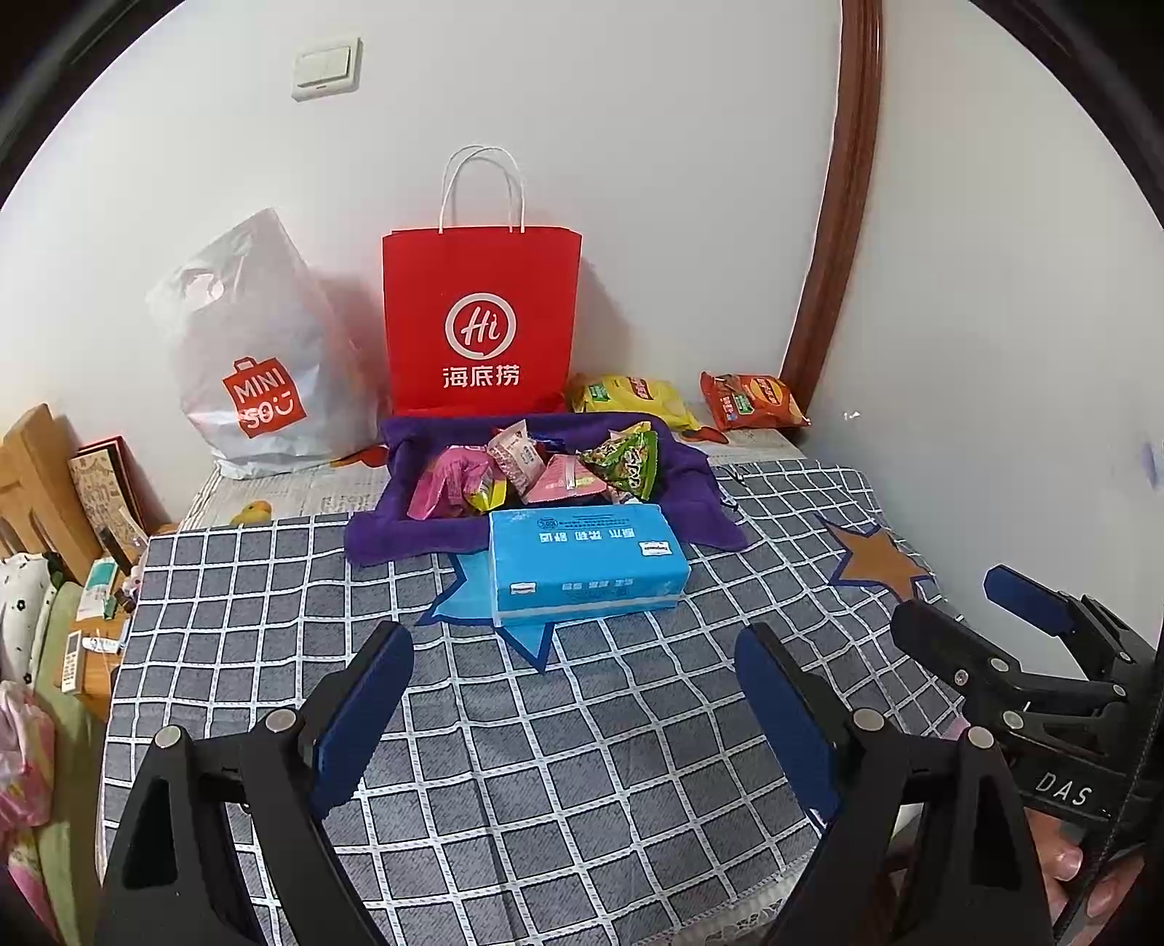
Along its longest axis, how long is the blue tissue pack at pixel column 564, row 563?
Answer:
0.156 m
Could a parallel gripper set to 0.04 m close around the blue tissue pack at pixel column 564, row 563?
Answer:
nope
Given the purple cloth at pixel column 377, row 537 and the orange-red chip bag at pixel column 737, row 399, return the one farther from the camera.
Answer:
the orange-red chip bag
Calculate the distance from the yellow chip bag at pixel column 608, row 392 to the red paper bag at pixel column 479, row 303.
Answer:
0.235 m
